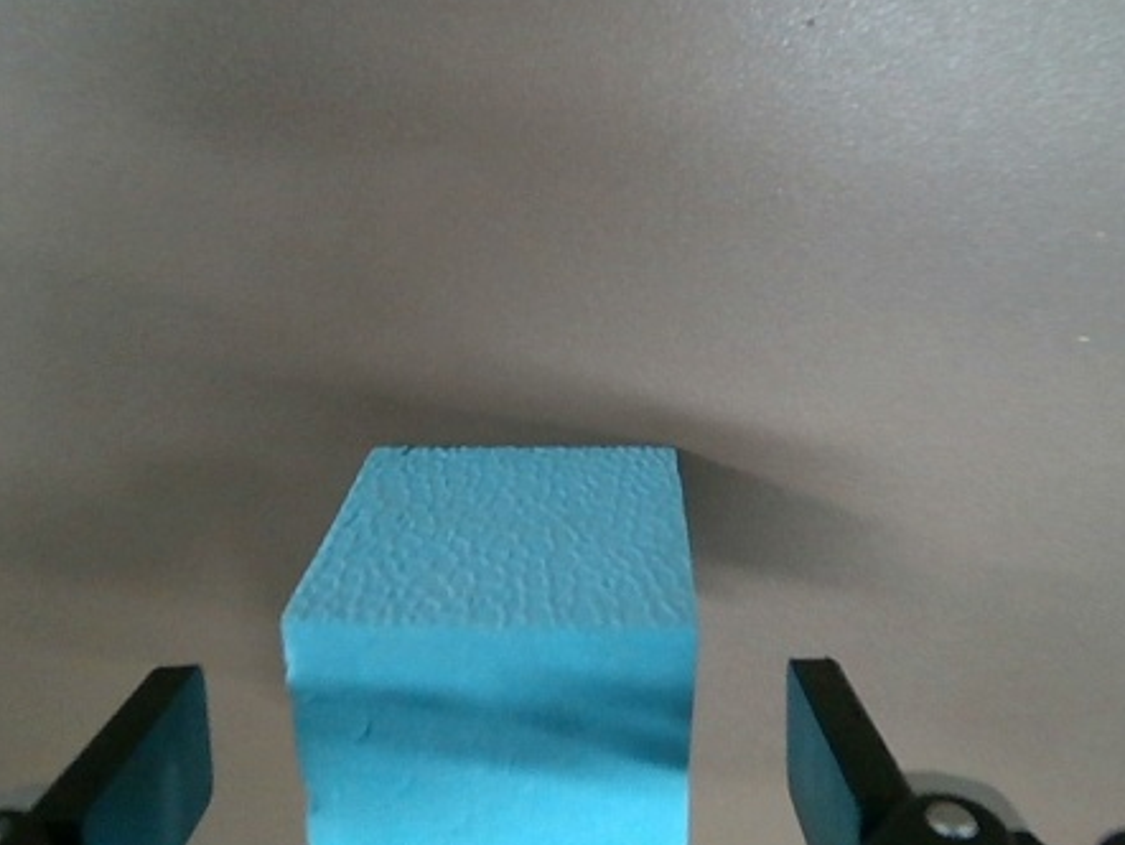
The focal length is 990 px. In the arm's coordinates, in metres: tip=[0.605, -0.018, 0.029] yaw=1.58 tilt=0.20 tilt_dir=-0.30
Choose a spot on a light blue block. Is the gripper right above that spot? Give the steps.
Light blue block: pixel (500, 685)
Where the gripper would land: (501, 675)
Error right in the image ≈ 0.003 m
Error up in the image ≈ 0.017 m
Image right, in the arm's axes = (cos(yaw), sin(yaw)) = (cos(1.58), sin(1.58)) = (-0.009, 1.000)
Image up, in the arm's axes = (-sin(yaw), cos(yaw)) = (-1.000, -0.009)
Move = error right * image right + error up * image up = 0.003 * (-0.009, 1.000) + 0.017 * (-1.000, -0.009) = (-0.017, 0.003) m
Goal = tip + move = (0.605, -0.018) + (-0.017, 0.003) = (0.588, -0.015) m
Length of the move = sqrt((-0.017)^2 + 0.003^2) = 0.017 m
Lined up (within 0.02 m)? 0.017 < 0.02, so yes
